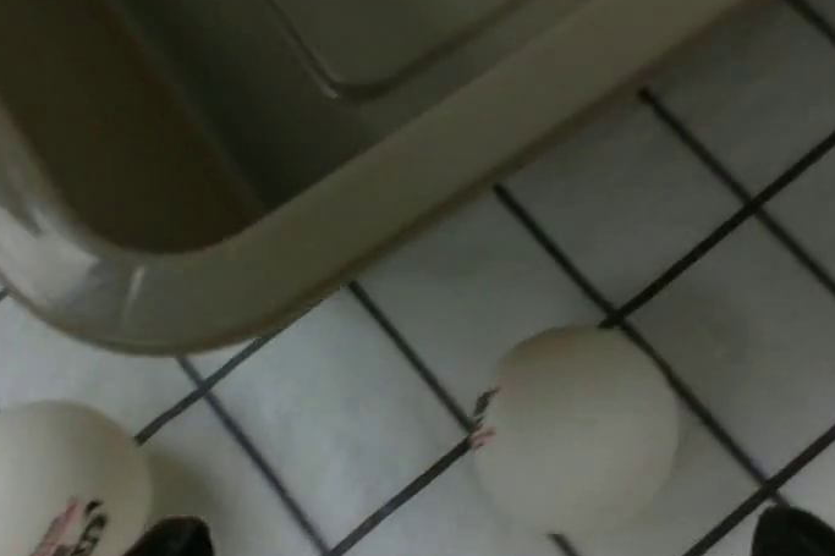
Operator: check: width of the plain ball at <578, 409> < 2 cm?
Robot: no
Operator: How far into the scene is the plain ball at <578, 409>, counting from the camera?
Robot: Around 20.1 cm.
